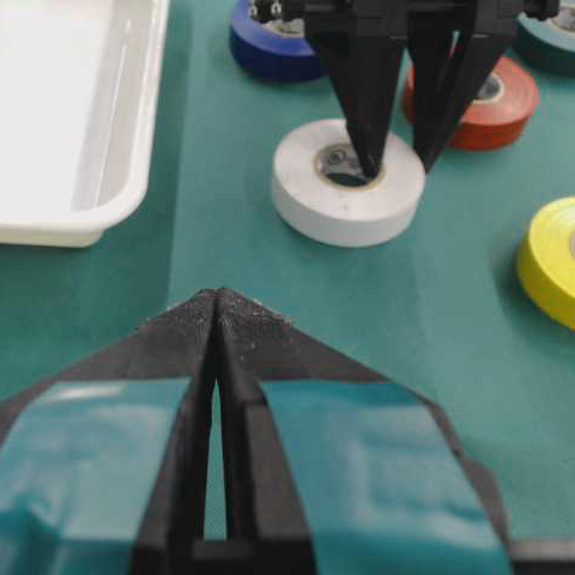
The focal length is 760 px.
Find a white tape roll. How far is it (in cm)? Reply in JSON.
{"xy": [346, 216], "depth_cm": 32.8}
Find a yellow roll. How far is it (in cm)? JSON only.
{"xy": [552, 262], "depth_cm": 32.5}
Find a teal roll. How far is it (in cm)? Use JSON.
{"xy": [555, 44], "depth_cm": 43.7}
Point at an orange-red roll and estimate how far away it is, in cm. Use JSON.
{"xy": [494, 122], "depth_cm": 38.5}
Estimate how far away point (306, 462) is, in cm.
7.4
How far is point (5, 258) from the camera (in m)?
0.329
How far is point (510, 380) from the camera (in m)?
0.302
